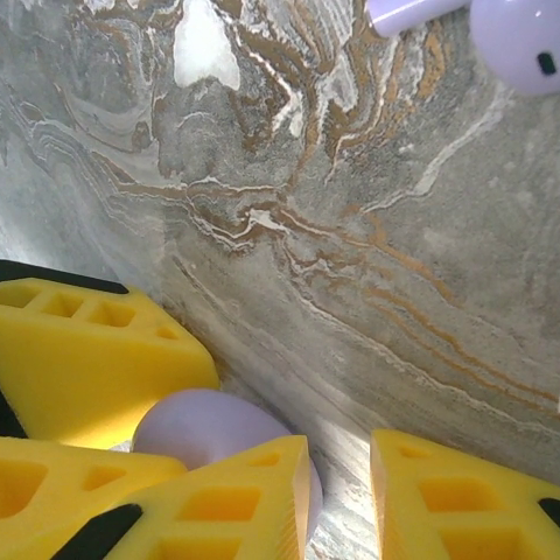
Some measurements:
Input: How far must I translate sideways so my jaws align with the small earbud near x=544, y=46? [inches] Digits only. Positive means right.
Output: 0.8
